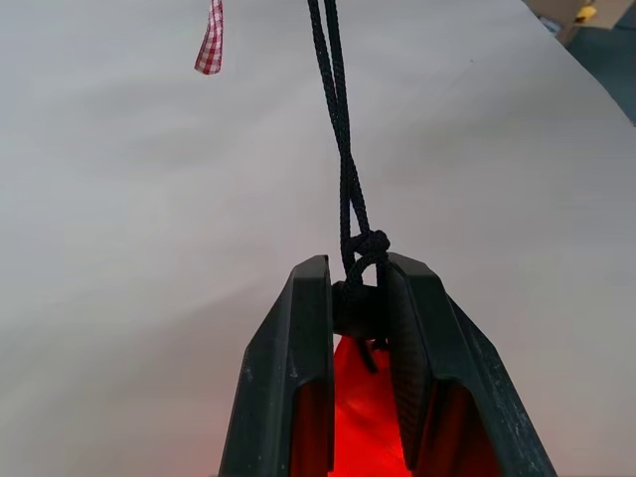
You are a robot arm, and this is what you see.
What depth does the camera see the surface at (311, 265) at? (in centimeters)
8.8
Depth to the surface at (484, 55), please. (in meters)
0.222
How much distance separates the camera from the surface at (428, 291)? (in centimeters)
7.5
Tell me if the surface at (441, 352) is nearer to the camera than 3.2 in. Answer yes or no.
yes
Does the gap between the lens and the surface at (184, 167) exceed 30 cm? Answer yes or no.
no
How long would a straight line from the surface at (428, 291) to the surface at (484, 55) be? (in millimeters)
201
